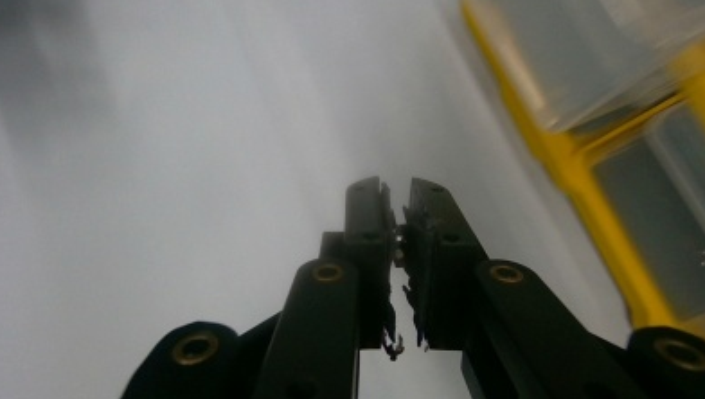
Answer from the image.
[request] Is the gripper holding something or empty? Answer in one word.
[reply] Empty
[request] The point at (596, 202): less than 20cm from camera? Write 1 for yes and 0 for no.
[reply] 0
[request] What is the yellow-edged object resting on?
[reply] A pale, plain surface
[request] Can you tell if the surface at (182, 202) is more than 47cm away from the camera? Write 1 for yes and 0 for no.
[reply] 0
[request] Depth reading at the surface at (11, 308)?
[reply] Approx. 24.5cm
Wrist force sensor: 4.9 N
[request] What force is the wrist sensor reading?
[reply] The wrist force sensor reads 4.9 N.
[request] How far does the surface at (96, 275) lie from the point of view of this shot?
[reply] Approx. 25.0cm
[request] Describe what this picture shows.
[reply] A black robot gripper with worn finger pads points at a plain pale surface, with a blurry yellow-edged object with clear and grey parts off to the right.
